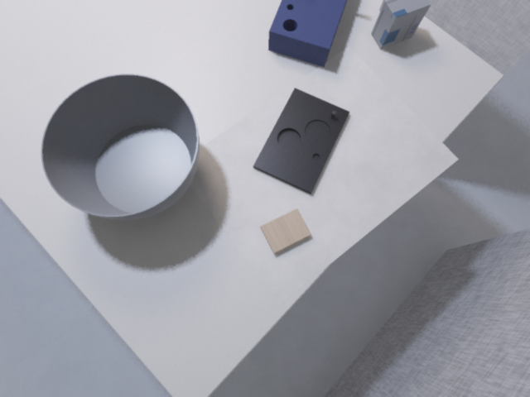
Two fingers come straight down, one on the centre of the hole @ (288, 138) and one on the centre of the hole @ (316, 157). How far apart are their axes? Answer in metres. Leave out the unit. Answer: 0.057
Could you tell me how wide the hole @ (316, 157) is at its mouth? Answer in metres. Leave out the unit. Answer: 0.013
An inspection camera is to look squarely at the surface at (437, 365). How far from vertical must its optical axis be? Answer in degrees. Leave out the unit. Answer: 90
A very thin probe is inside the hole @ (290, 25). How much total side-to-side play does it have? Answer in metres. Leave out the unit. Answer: 0.026
